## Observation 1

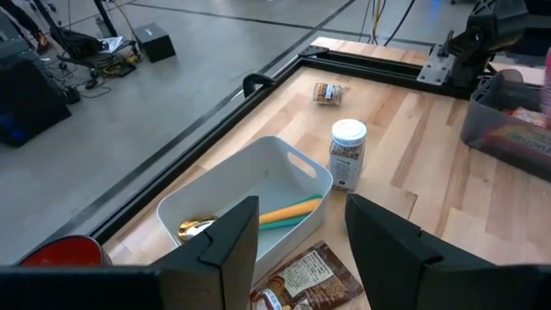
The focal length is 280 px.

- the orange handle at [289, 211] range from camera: 0.4 metres
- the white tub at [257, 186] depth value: 0.4 metres
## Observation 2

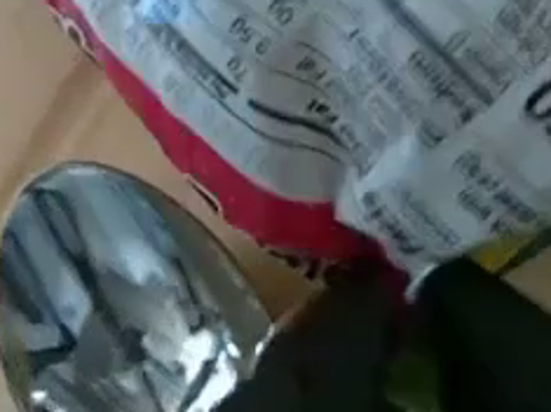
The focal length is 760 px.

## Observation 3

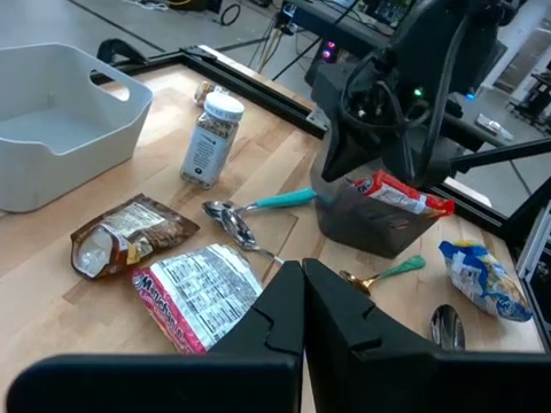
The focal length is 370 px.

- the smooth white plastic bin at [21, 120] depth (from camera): 0.4 metres
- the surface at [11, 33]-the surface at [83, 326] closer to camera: The surface at [83, 326]
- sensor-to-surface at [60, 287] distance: 0.3 metres
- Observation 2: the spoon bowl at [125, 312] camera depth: 0.1 metres
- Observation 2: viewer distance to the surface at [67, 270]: 0.1 metres
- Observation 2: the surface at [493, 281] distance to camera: 0.1 metres
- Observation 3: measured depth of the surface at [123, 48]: 0.6 metres
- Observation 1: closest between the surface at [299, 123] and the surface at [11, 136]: The surface at [299, 123]
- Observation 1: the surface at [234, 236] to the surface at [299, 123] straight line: 0.5 metres
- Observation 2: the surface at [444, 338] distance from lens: 0.1 metres
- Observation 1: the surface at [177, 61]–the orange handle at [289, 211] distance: 2.9 metres
